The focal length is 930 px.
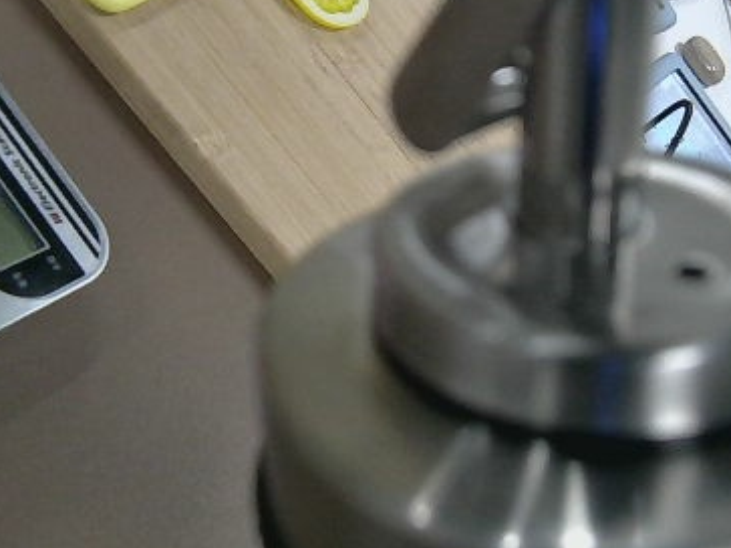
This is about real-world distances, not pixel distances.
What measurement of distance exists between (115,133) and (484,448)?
0.311m

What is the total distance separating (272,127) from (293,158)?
17 millimetres

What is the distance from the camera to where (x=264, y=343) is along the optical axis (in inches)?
6.07

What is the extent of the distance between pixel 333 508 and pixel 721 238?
7.1cm

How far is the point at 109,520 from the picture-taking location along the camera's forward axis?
33.3cm

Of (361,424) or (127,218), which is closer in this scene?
(361,424)

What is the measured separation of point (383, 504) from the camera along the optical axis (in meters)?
0.128

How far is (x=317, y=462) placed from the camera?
0.136 meters

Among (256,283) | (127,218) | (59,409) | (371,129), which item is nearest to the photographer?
(59,409)

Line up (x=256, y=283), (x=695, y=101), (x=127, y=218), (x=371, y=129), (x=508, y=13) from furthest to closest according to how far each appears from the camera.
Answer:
(x=695, y=101), (x=371, y=129), (x=256, y=283), (x=127, y=218), (x=508, y=13)

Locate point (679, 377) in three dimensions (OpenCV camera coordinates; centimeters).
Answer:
(4.2, 1.4, 12.2)

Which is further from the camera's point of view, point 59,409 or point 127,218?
point 127,218

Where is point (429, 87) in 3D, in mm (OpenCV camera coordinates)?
(10, -28, 137)

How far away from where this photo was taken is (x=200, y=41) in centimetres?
43.0

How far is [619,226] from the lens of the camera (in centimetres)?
13.3

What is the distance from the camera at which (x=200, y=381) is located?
1.237 feet

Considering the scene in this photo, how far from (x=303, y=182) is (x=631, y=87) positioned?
0.318 m

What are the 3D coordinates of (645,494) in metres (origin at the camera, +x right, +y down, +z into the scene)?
(0.037, 0.030, 0.122)

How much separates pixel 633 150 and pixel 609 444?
0.135ft

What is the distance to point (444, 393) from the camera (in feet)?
0.437

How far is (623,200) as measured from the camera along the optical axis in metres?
0.131

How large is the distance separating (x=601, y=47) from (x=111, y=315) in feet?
0.927

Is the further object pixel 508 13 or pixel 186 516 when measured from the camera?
pixel 186 516
